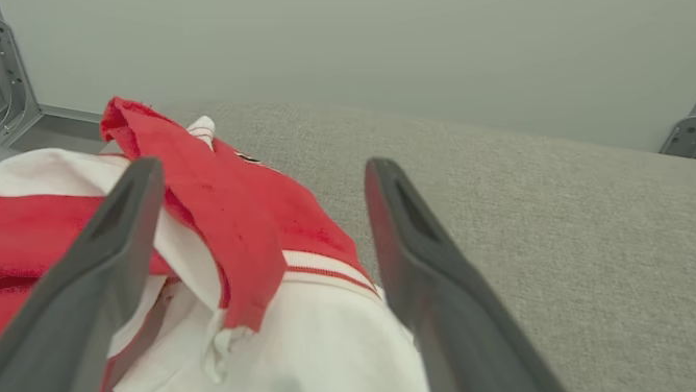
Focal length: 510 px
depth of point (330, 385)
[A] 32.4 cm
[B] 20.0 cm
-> [B] 20.0 cm
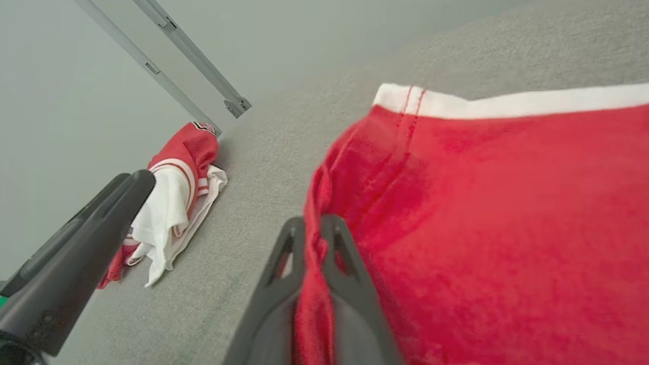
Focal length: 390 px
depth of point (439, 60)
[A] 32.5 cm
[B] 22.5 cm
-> [A] 32.5 cm
